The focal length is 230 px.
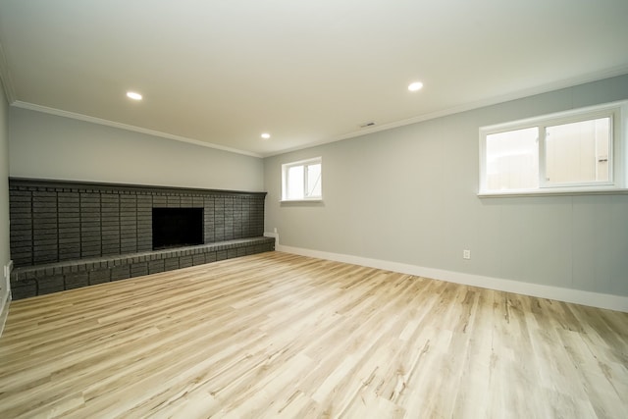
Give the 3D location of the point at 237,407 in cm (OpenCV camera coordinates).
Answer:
(-37, 98, 113)

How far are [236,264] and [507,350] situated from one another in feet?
11.9

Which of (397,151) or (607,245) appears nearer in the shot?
(607,245)

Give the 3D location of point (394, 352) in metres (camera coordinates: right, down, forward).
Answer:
(0.56, 0.99, 1.58)

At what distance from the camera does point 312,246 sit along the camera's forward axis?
15.2ft

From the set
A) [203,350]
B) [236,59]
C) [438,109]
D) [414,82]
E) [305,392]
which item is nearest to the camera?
[305,392]

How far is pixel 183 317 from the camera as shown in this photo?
2072mm

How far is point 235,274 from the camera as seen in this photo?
3412mm

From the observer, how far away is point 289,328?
1896mm

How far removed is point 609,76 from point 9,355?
5419 millimetres

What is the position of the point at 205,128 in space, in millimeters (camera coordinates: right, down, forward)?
(-1749, -1314, 3693)

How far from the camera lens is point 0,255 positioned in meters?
2.07

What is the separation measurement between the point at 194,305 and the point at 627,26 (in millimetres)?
4198

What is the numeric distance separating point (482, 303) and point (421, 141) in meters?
2.17

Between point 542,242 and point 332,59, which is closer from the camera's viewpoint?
point 332,59

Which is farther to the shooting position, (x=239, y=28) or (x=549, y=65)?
(x=549, y=65)

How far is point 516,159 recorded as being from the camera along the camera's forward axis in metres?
2.73

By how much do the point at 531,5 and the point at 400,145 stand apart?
205cm

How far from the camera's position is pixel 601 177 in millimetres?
2303

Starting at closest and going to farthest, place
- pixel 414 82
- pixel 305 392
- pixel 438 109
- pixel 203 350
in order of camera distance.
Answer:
pixel 305 392, pixel 203 350, pixel 414 82, pixel 438 109

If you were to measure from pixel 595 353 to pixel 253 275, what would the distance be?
333 cm

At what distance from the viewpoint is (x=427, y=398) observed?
1.20 meters

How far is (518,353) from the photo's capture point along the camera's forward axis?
1578mm
